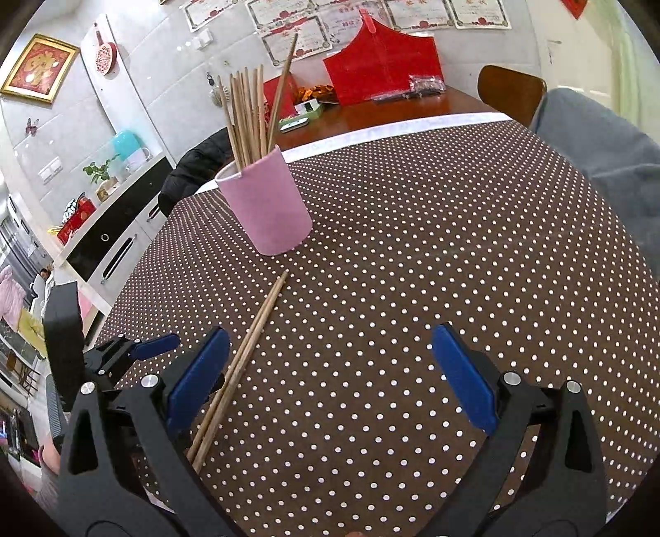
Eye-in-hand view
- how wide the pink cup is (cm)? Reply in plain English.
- A grasp on the pink cup requires a jaw opening of about 7.6 cm.
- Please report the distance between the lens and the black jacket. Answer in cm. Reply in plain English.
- The black jacket appears at a camera distance of 76.6 cm.
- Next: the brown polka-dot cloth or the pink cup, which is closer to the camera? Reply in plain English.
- Between the brown polka-dot cloth and the pink cup, the one closer to the camera is the brown polka-dot cloth.
